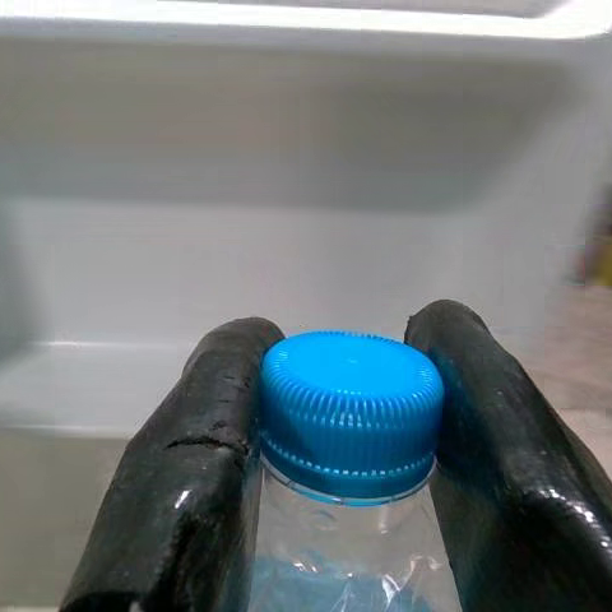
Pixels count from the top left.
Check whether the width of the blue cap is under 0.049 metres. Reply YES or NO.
YES
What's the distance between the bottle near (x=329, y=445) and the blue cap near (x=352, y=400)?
0.007 metres
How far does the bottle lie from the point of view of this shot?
0.069 metres
